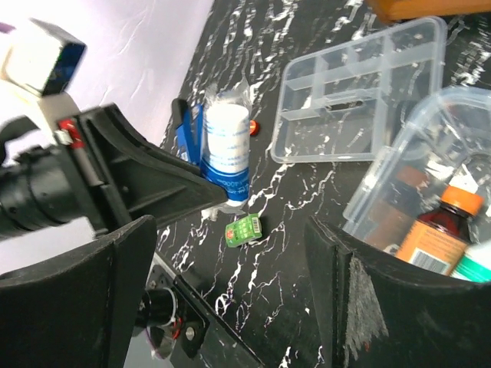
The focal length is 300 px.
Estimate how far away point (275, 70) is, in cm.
49.5
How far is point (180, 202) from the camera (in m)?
0.243
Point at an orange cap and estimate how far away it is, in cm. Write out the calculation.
Pixel: (469, 202)
Edge pixels: (458, 208), (466, 191)
Apparent size = sqrt((466 - 458)**2 + (208 - 191)**2) = 19 px
True size ~ 1.5 cm
Distance from the camera = focal length * true size / apparent size = 300 * 1.5 / 19 = 23.7 cm
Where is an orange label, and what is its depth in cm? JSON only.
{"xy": [428, 248], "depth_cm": 25.0}
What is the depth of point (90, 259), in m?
0.086
